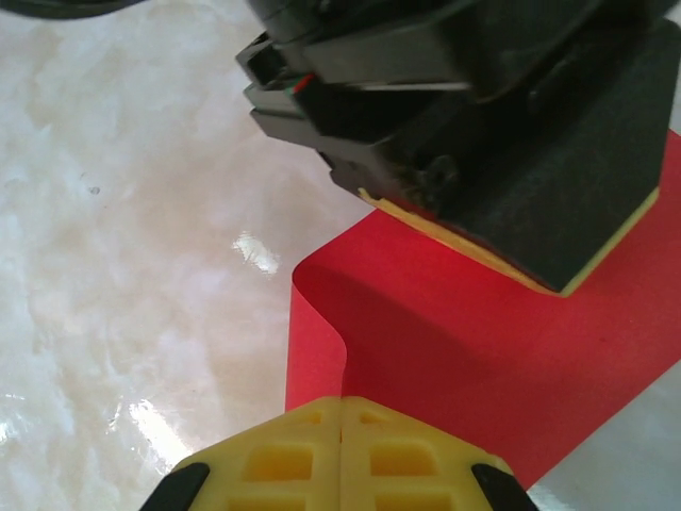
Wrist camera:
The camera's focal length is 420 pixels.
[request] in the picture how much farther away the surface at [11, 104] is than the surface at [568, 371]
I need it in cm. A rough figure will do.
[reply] 7
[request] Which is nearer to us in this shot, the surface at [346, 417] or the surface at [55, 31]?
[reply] surface at [346, 417]
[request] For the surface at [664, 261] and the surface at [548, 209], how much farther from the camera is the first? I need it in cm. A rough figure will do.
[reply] 5
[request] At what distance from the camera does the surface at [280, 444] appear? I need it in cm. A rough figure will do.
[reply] 7
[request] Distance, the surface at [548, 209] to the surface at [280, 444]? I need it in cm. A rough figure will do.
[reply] 6
